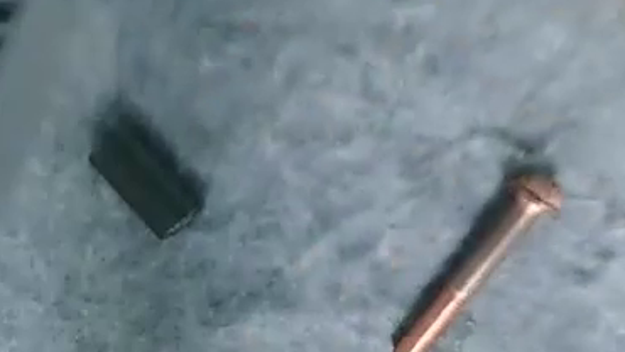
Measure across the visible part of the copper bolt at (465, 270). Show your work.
Physical span ≈ 7.1 cm
Edges: (395, 346), (550, 180)
Span in pixels = √((550 − 395)² + (346 − 180)²) = 227 px
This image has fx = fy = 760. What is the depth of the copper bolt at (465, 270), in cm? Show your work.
Distance = focal length × physical span ÷ span in pixels = 760 × 7.1 ÷ 227 = 23.8 cm
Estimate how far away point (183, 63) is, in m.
0.239
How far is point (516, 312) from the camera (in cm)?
24.9
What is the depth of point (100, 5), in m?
0.237
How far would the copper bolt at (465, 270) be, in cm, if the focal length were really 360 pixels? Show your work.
Distance = focal length × physical span ÷ span in pixels = 360 × 7.1 ÷ 227 = 11.3 cm
